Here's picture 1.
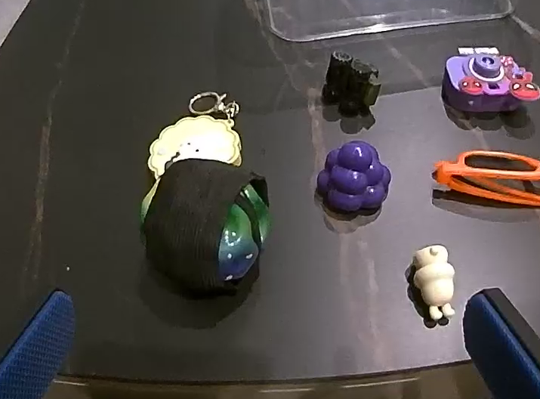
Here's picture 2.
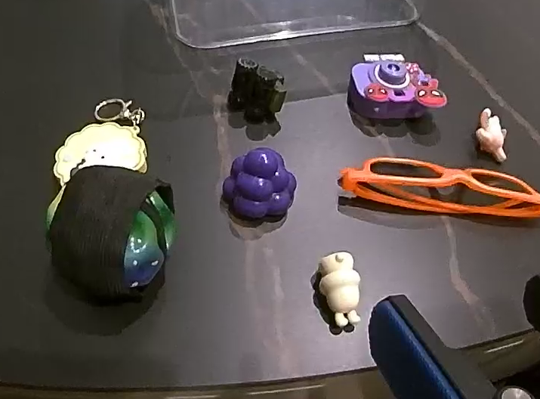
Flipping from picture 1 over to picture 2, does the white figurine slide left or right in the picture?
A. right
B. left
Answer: B.
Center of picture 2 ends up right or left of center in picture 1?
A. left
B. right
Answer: B.
